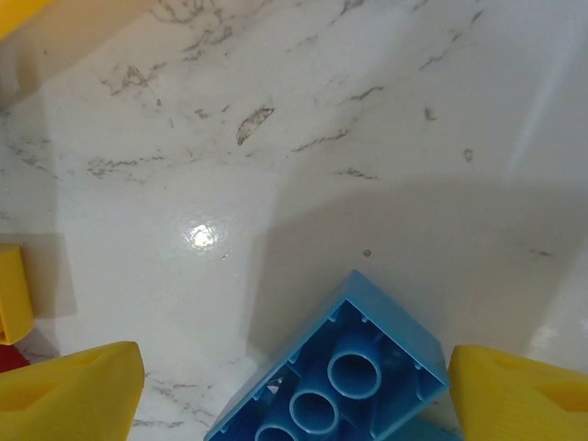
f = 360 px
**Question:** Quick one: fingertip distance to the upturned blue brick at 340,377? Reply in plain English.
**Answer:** From the end effector fingertips to the upturned blue brick at 340,377 it is 1.2 cm.

